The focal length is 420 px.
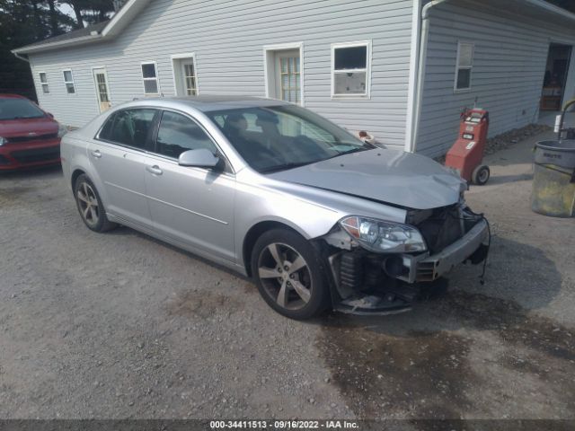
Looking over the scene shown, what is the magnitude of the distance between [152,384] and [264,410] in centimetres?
75

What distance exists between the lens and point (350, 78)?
28.8ft

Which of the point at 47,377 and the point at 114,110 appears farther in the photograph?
the point at 114,110

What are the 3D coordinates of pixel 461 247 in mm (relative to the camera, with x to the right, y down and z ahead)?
(1256, 230, 3057)

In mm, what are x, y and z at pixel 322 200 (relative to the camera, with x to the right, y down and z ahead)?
(241, -103, 2947)

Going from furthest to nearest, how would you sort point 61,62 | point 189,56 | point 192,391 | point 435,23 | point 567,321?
point 61,62 > point 189,56 > point 435,23 > point 567,321 > point 192,391

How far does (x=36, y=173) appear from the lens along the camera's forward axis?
29.8 feet

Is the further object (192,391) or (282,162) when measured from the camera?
(282,162)

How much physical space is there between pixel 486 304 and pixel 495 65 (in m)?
9.23

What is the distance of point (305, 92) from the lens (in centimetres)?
951

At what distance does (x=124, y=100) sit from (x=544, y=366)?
1494 centimetres

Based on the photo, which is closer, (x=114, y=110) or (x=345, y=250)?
(x=345, y=250)

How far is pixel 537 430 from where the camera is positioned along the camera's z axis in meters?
2.24

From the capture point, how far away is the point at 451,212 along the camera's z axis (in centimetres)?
315

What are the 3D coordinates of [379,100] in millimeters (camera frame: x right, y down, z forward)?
(1839, -2306, 8453)

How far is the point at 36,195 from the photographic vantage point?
730cm

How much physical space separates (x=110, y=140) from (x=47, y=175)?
5247 millimetres

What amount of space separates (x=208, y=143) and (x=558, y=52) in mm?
19041

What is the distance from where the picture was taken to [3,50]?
2459cm

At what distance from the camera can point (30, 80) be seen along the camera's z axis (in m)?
25.0

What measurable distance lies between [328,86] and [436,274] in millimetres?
7057

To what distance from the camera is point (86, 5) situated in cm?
3600

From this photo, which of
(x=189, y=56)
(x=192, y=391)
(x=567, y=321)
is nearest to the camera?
(x=192, y=391)
